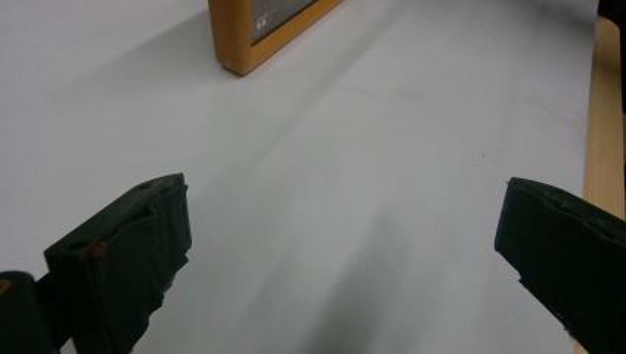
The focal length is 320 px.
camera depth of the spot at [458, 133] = 20.7 cm.
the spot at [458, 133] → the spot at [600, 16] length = 29.6 cm.
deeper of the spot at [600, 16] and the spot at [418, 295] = The spot at [600, 16].
